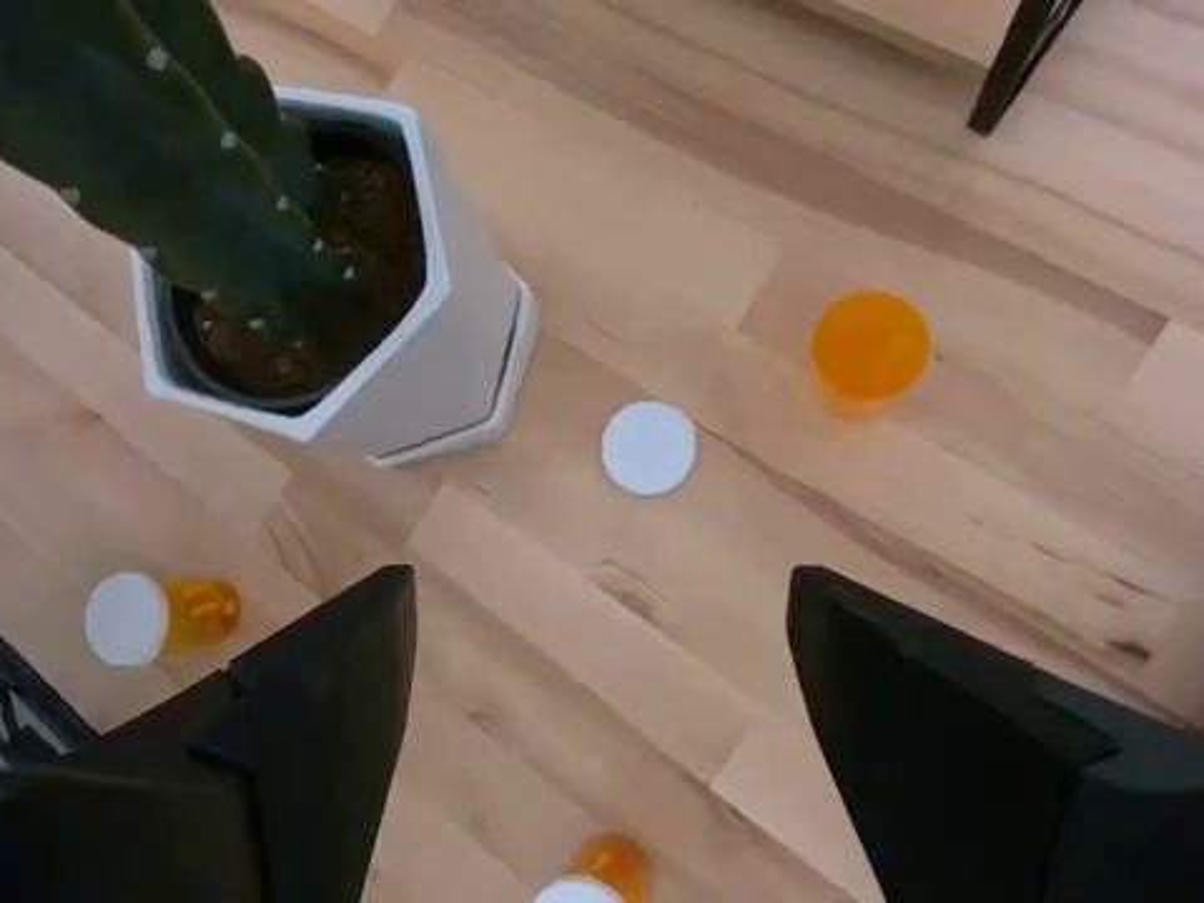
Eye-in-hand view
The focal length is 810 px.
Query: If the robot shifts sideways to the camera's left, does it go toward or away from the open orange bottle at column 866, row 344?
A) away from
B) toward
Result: A) away from
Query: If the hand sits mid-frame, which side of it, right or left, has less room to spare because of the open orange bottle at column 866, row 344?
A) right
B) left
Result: A) right
